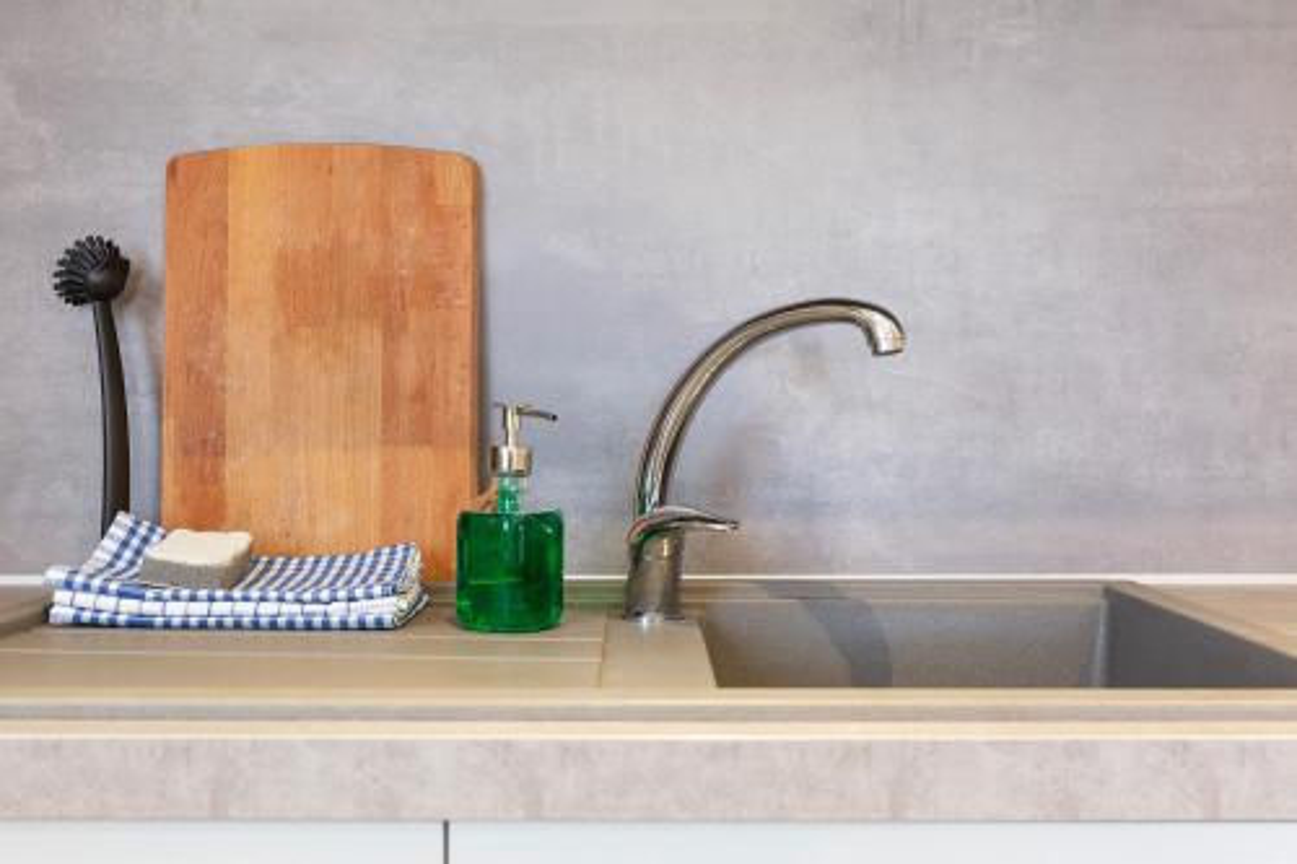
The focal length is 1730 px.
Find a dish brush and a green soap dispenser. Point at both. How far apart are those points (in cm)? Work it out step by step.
Dish brush: at (102, 289), depth ≈ 138.0 cm
Green soap dispenser: at (509, 546), depth ≈ 121.8 cm
Difference across the image ≈ 38.9 cm
Depth difference = 138.0 - 121.8 = 16.2 cm
Total distance = √(difference across the image² + depth difference²) = √(38.9² + 16.2²) = 42.1 cm
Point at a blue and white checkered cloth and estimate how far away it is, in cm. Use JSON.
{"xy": [250, 598], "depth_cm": 121.7}
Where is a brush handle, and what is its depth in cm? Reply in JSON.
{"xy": [112, 419], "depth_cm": 136.8}
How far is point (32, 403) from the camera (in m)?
1.420
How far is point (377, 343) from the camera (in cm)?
137.7
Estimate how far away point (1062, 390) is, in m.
1.428
